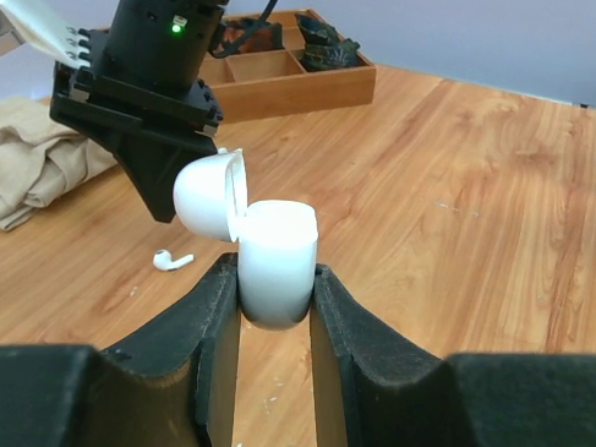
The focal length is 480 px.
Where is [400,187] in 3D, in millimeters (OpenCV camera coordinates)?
(102, -36, 480)

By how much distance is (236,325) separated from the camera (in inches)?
4.85

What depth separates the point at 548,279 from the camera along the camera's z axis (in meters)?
0.39

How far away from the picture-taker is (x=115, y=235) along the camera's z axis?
41.8 centimetres

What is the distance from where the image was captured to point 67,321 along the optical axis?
0.35 meters

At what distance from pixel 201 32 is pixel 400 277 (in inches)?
9.33

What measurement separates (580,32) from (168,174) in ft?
2.06

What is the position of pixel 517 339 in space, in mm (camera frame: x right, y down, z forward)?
(154, 82, 343)

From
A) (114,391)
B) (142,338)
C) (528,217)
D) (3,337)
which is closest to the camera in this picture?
(114,391)

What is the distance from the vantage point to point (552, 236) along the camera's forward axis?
0.43m

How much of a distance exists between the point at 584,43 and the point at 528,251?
421mm

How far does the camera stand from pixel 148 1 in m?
0.25

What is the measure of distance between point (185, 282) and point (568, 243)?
0.33m

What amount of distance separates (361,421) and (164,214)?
30.5 cm

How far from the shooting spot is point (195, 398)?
7.0cm

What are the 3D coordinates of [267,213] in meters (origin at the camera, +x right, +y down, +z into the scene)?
(-0.008, -0.003, 0.125)

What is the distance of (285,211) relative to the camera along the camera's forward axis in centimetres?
12.7

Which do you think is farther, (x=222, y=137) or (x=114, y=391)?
(x=222, y=137)

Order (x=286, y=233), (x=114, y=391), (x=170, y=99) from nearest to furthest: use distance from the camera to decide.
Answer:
(x=114, y=391) < (x=286, y=233) < (x=170, y=99)

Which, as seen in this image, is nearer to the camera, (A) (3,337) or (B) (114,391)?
(B) (114,391)

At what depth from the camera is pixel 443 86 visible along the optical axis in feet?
2.19
